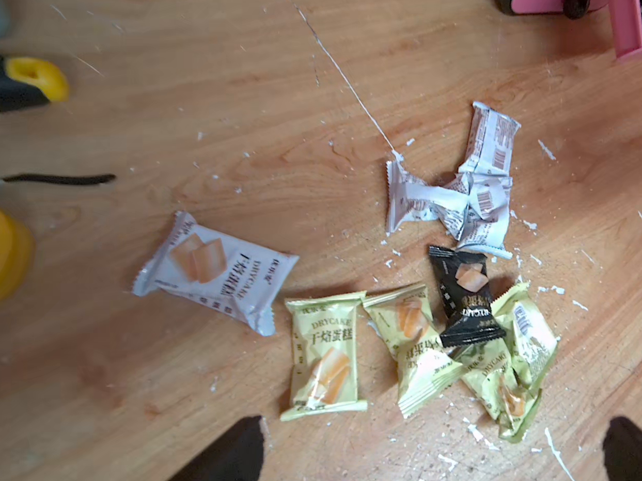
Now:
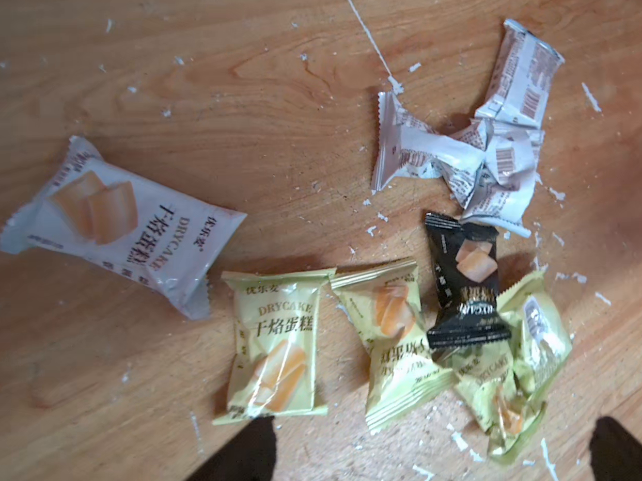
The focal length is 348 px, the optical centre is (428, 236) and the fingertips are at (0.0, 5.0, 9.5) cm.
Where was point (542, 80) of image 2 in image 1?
[506, 141]
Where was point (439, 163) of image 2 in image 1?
[435, 207]
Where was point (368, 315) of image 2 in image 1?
[393, 323]
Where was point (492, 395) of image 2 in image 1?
[497, 385]
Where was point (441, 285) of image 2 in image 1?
[447, 300]
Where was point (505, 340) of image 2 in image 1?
[501, 338]
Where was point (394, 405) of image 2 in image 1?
[419, 394]
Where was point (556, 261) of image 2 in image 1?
[536, 278]
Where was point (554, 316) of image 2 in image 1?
[539, 318]
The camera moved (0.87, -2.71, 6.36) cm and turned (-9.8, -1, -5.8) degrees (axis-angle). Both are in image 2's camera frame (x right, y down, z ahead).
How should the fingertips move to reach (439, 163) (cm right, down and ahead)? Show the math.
Same point in image 1: (435, 207)
Lens distortion: small, but non-square pixels can throw off triangulation
Depth ≈ 21.2 cm
Right of the camera ≈ 0.7 cm
Down from the camera ≈ -4.1 cm
Offset = (right, down, depth) - fingertips = (0.7, -4.1, 21.2) - (0.0, 5.0, 9.5) = (0.7, -9.1, 11.7) cm
Between the fingers? no
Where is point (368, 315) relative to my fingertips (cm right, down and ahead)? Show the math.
Same point in image 1: (393, 323)
Lens distortion: small
With the camera's turn undone = (393, 323) rotated by (9.8, 1, 5.8) degrees = (395, 258)
Disparity in y = 258 - 315 = -57 px
Pixels from centre = 258 - 236 = 22 px
Depth = (focal length · move down - pixels from centre · move ahead) / disparity = (348 · (-2.71) - 22 · 6.36) / (-57) = (-943.08 - 139.92) / (-57) = -1083 / (-57) = 19.0 cm
Right of the camera ≈ -3.3 cm
Down from the camera ≈ 4.0 cm
Offset = (right, down, depth) - fingertips = (-3.3, 4.0, 19.0) - (0.0, 5.0, 9.5) = (-3.3, -1.0, 9.5) cm
Between the fingers? no
